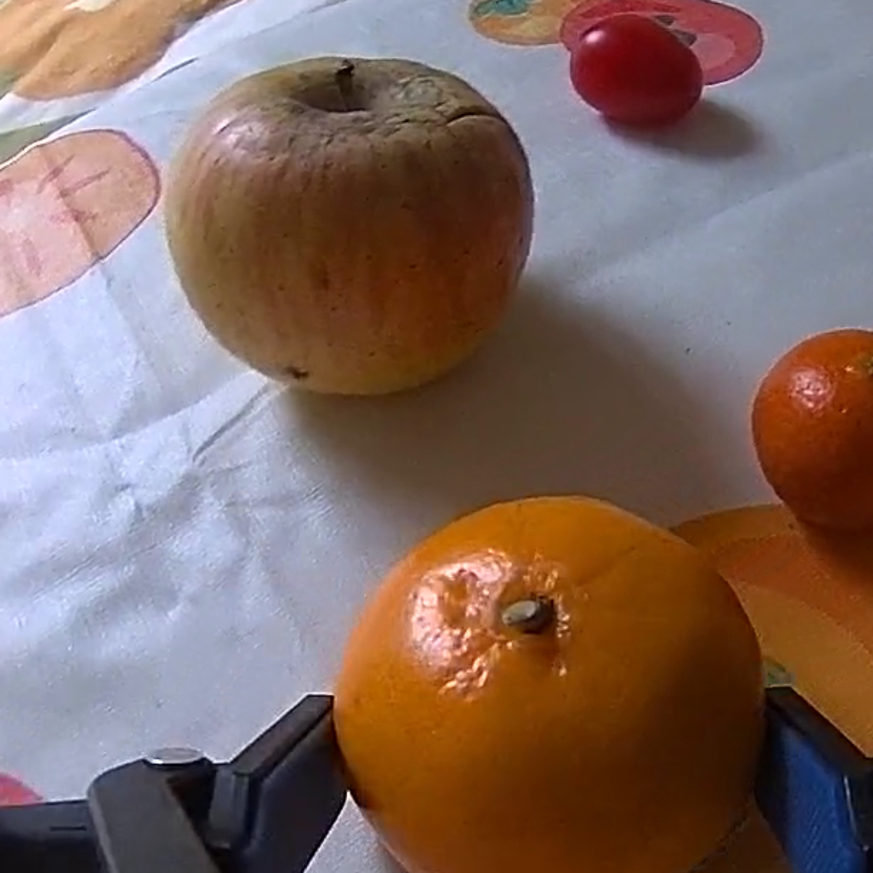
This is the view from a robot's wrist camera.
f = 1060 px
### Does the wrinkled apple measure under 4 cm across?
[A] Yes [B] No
[B] No

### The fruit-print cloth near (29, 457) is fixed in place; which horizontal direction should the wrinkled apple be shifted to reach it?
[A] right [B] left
[B] left

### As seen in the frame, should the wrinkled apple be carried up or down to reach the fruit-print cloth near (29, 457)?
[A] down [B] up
[A] down

